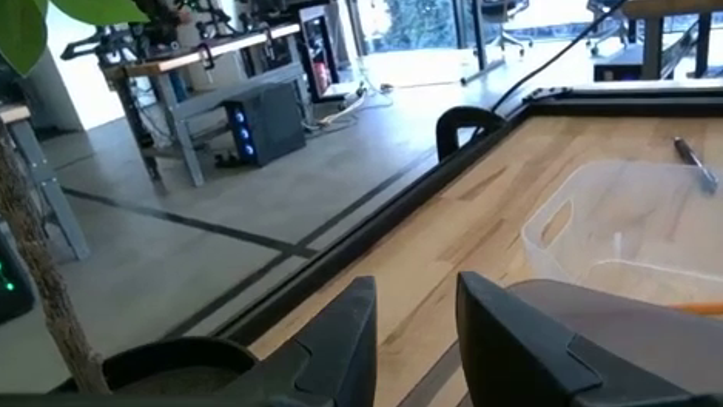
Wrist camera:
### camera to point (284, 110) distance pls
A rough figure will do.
The depth is 353 centimeters.

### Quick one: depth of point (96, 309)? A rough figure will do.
It's roughly 219 centimeters from the lens.

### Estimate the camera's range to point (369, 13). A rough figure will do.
It's 475 centimeters away.

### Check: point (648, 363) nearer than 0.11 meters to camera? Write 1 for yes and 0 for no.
0

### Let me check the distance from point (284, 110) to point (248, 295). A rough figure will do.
Somewhere around 182 centimeters.

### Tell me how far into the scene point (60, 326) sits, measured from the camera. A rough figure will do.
Depth: 17 centimeters.

